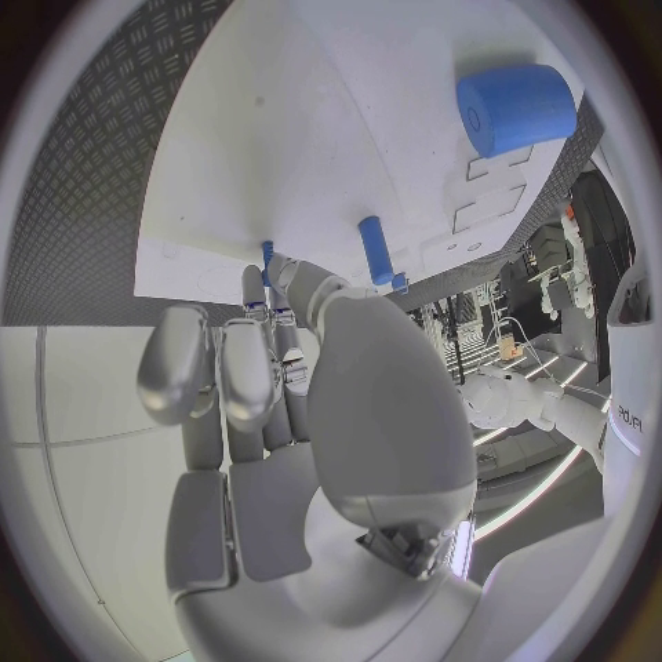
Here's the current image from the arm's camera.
What depth would a depth sensor at the camera report for point column 382, row 253? I need it in cm. 11.6 centimetres
